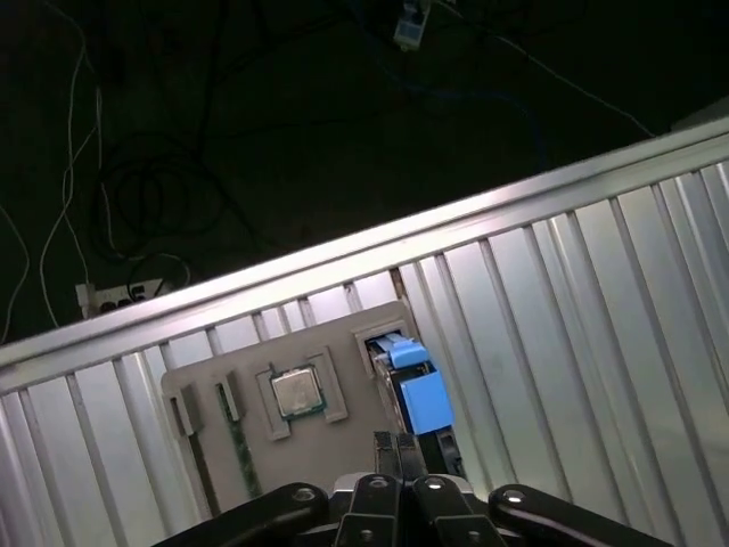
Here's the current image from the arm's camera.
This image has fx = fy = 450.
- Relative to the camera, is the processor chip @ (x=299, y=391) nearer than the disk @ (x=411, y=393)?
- No.
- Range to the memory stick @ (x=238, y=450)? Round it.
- 34 cm.
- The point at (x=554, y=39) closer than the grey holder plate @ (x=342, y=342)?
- No.
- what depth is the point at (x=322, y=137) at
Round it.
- 120 cm.
